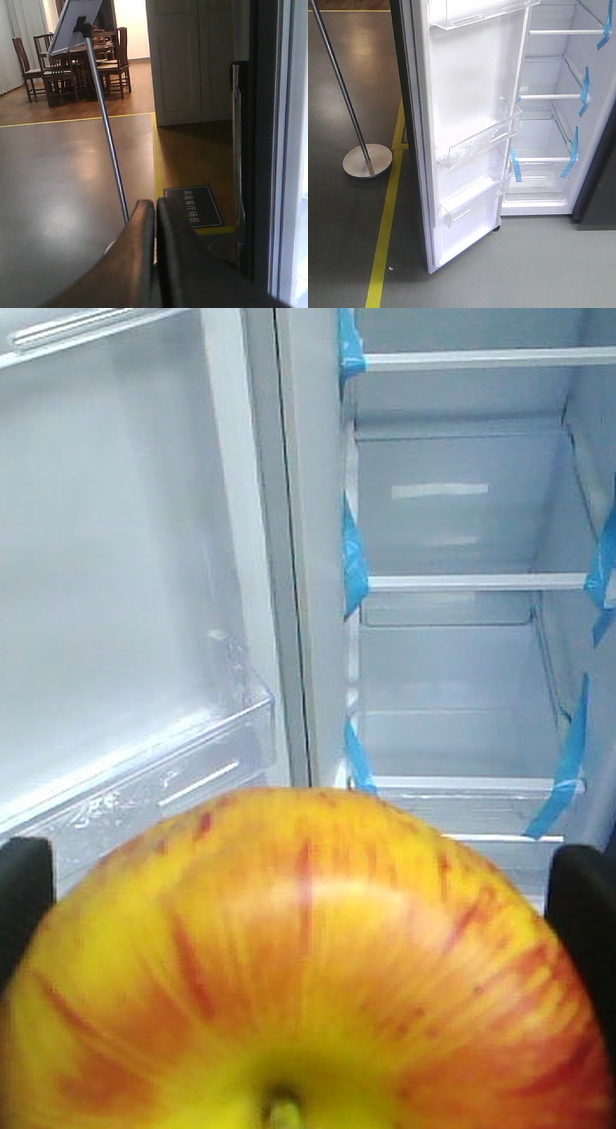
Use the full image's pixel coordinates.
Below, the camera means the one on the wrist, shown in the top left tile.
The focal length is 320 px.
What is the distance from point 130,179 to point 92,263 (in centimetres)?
85.5

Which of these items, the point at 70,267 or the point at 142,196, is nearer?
the point at 70,267

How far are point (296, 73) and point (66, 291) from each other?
0.550 metres

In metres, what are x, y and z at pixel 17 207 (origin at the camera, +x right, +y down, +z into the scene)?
(-0.892, 0.345, 2.111)

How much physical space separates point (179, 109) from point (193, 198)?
1527 mm

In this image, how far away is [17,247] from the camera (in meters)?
1.714

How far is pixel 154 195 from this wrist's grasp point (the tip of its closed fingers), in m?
1.946

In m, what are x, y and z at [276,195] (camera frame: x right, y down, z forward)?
(0.233, 0.079, 0.614)

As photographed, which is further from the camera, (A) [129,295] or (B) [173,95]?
(B) [173,95]

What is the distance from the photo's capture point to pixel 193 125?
3.276 m

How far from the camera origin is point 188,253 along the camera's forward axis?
81 mm

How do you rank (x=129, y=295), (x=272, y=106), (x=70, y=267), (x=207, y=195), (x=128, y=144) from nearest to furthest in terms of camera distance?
(x=129, y=295) < (x=272, y=106) < (x=70, y=267) < (x=207, y=195) < (x=128, y=144)

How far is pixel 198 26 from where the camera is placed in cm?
295.6

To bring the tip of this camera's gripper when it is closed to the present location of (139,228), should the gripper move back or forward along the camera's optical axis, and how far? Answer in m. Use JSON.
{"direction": "back", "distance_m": 0.028}

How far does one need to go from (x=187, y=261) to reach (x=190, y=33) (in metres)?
3.139

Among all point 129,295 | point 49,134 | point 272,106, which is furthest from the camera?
point 49,134

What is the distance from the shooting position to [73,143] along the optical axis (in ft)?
10.370

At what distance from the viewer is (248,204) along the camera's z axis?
688 mm

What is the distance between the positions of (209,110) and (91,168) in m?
1.444

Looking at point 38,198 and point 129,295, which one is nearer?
point 129,295

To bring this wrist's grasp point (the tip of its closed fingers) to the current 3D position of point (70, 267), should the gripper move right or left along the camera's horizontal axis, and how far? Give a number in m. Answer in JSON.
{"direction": "left", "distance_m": 0.393}

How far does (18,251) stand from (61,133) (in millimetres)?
1955

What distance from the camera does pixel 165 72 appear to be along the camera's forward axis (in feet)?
10.265

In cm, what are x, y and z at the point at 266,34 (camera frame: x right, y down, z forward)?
(18.8, -19.9, 52.5)

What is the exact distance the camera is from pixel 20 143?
3.332 m

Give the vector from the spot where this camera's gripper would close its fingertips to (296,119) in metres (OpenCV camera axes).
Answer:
(0.246, -0.085, 0.427)

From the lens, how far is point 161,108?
3.294m
